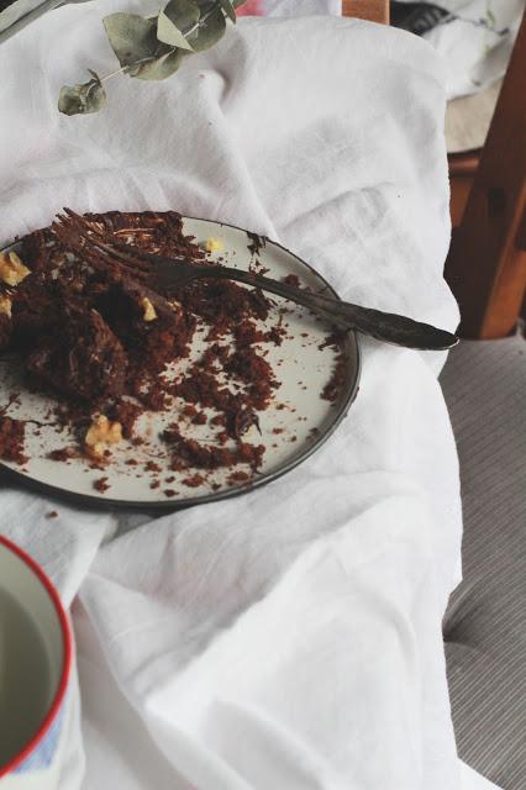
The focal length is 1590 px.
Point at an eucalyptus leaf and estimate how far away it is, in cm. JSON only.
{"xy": [132, 40], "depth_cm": 96.0}
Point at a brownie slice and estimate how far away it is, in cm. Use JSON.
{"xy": [80, 358], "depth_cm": 80.9}
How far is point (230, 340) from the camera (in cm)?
88.8
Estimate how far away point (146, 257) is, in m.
0.914
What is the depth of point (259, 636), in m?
0.759
